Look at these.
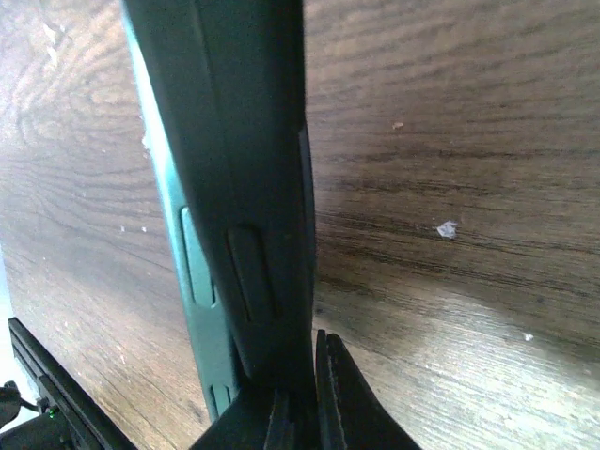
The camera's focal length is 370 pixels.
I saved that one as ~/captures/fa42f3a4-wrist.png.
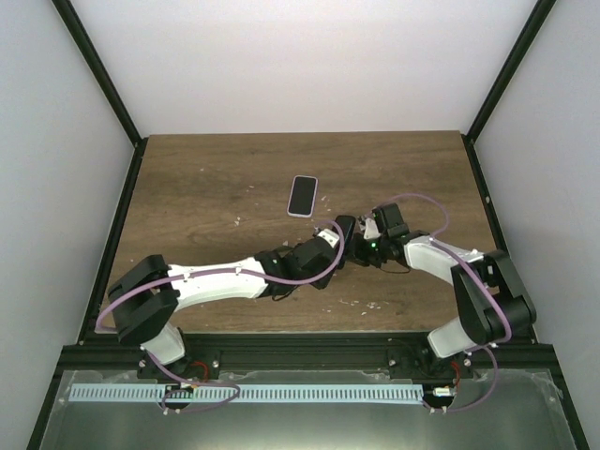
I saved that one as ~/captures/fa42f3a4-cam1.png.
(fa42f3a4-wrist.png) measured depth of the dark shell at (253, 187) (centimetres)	4
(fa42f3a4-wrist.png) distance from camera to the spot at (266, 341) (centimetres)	6
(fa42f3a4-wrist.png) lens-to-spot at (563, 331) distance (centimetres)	9
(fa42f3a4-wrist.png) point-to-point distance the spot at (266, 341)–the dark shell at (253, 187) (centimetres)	3
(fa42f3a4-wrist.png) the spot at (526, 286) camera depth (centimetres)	10
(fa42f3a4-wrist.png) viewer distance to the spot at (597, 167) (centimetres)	8
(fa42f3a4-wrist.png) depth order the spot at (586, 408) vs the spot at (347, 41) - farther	spot at (347, 41)
